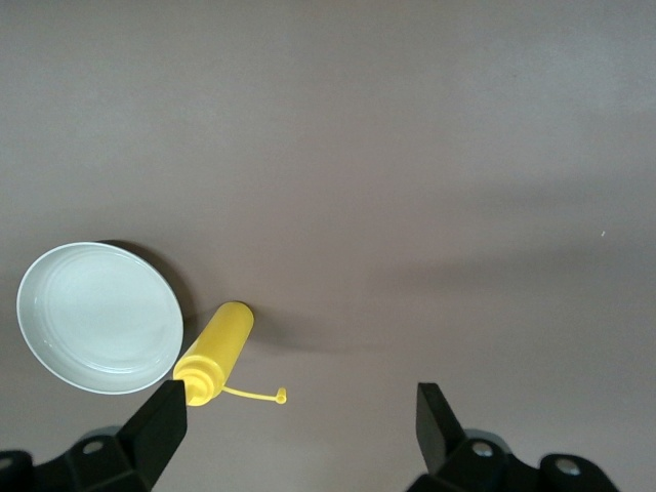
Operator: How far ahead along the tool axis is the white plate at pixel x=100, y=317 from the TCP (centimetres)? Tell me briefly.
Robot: Approximately 32.2 cm.
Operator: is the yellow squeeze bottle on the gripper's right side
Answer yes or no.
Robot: No
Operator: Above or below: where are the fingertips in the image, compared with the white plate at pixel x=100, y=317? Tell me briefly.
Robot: In the image, the fingertips are below the white plate at pixel x=100, y=317.
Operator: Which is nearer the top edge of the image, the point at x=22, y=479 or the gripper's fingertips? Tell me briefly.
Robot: The gripper's fingertips are nearer the top of the image than the point at x=22, y=479.
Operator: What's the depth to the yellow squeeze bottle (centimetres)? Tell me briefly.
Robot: About 35.5 cm.
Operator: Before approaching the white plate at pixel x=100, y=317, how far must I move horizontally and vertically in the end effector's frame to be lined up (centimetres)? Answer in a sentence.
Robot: Shift 27.1 cm left and 6.4 cm down.
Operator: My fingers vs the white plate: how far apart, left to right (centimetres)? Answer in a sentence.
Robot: My estimate is 27.1 cm left.
